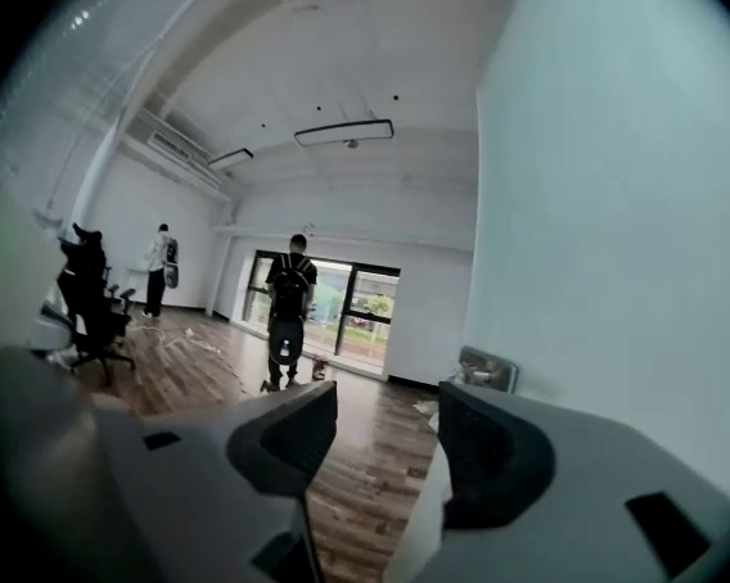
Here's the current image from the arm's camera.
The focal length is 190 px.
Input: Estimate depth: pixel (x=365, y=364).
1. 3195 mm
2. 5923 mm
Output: 1
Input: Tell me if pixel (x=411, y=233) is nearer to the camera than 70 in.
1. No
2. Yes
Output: 1
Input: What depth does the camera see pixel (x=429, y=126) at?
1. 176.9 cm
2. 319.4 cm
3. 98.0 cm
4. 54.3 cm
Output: 1
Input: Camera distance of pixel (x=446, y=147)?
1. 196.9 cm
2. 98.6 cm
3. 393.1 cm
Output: 1
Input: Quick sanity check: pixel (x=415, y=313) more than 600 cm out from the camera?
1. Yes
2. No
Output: 2
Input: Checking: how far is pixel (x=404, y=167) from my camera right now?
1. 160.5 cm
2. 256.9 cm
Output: 2
